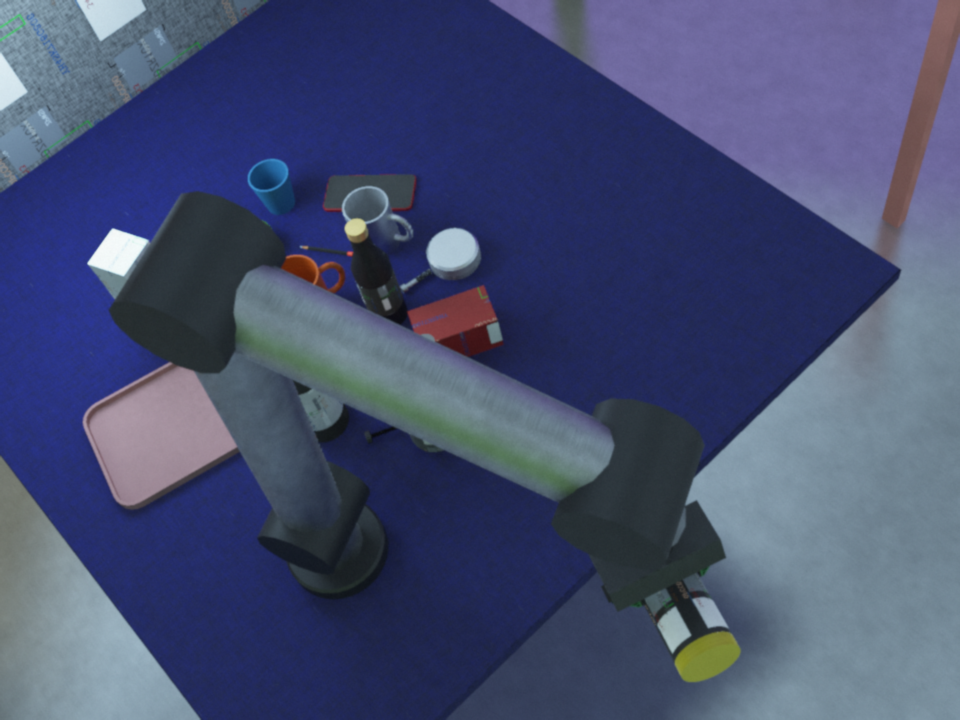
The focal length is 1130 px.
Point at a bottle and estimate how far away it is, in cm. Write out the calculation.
Pixel: (375, 275)
Edges: (355, 280), (391, 266)
Span in the image = √((391 − 355)² + (280 − 266)²) = 39 px
Actual span ≈ 5.8 cm
Distance = focal length × actual span ÷ span in the image = 1130 × 5.8 ÷ 39 = 168.1 cm
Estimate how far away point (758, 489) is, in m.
2.53
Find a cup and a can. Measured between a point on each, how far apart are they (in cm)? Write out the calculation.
Cup: at (272, 185), depth ≈ 195.7 cm
Can: at (453, 254), depth ≈ 181.2 cm
Difference across the image ≈ 34.4 cm
Depth difference = 195.7 − 181.2 = 14.5 cm
Distance = √(difference across the image² + depth difference²) = √(34.4² + 14.5²) = 37.3 cm
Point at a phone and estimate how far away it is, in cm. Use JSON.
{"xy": [390, 184], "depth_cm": 194.1}
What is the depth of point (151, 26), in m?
2.09
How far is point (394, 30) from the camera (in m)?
2.14
